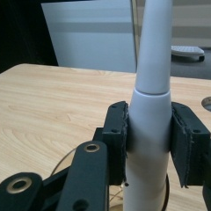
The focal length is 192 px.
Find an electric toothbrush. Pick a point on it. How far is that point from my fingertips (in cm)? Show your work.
Where the fingertips would meet: pixel (145, 116), depth: about 11.2 cm
Electric toothbrush: pixel (149, 109), depth: about 8.5 cm
Forward = object depth - fingertip depth = 8.5 - 11.2 = -2.7 cm
Right of the fingertips: about 0.0 cm
Down from the fingertips: about -0.5 cm
Distance = sqrt(forward^2 + right^2 + down^2) = sqrt((-2.7)^2 + 0.0^2 + (-0.5)^2) = 2.7 cm
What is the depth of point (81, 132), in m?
0.304
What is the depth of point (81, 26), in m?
1.421
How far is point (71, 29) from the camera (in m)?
1.462
